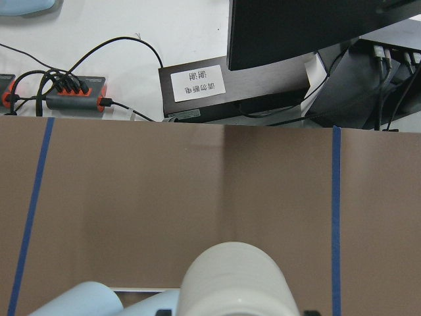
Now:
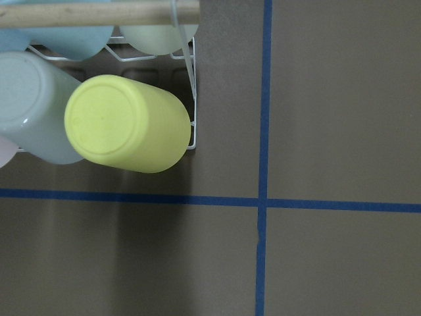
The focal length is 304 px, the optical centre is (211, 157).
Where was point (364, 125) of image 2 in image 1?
out of view
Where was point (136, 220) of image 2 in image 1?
out of view
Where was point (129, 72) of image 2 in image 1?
out of view
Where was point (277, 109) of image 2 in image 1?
out of view
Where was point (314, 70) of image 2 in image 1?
out of view
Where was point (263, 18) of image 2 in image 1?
[332, 271]
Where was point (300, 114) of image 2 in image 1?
out of view
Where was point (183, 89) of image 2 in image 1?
out of view
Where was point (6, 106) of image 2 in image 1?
out of view
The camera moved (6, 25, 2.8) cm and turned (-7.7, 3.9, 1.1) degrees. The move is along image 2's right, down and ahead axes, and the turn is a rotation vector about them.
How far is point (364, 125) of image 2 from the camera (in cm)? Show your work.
In image 1: out of view, so can't triangulate
Depth ≈ 35.2 cm
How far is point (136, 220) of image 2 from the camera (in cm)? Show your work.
In image 1: out of view, so can't triangulate
Depth ≈ 34.2 cm
